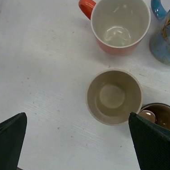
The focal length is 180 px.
> Would moving the gripper 0.3m in its pointing direction leave it still before the orange-red cup located at column 117, row 24? Answer yes or no.
No
> how much to nudge the hand left or right for the cream cup located at column 113, row 97
Give it in m. Roughly is fine.
For the cream cup located at column 113, row 97: 0.07m right.
> How far is the dark brown cup located at column 162, row 117 from the end of the gripper fingers? Give it in m. Roughly is fine.
My estimate: 0.20m.
> Compared with the jaws, is the orange-red cup located at column 117, row 24 on the left or the right?
Right!
> Say the depth of the cream cup located at column 113, row 97. Give it in m. Roughly is fine.
0.34m.
